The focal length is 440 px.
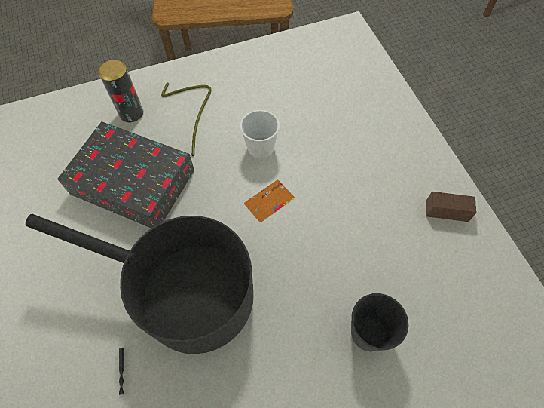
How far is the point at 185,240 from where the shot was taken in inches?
30.59

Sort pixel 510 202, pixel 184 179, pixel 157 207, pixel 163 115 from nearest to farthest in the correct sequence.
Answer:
pixel 157 207
pixel 184 179
pixel 163 115
pixel 510 202

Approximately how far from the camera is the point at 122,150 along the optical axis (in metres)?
0.837

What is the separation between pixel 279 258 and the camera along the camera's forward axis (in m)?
0.794

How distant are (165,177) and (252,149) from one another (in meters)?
0.180

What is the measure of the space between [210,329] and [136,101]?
49.2cm

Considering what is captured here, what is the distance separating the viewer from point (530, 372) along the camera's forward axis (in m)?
0.699

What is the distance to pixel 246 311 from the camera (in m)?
0.684

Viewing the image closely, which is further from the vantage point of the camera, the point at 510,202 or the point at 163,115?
the point at 510,202

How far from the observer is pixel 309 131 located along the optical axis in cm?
92.9

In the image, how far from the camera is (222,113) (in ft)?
3.131

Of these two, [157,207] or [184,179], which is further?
[184,179]

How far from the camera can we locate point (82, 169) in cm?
81.8

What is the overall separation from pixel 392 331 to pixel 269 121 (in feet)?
1.482

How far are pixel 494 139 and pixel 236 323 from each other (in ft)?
4.650

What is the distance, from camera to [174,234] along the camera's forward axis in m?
0.746

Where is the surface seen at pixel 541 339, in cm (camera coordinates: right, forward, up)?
(44.1, 72.4, -22.3)

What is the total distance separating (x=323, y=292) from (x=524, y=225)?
107.7cm

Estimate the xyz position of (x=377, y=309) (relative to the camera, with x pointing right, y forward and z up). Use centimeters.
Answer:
(17.0, 71.2, -17.1)

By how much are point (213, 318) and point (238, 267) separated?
10.0 centimetres

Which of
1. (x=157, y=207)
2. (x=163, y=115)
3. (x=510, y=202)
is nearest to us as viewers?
(x=157, y=207)

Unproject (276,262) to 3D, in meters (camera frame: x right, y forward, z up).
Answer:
(0.007, 0.791, -0.105)
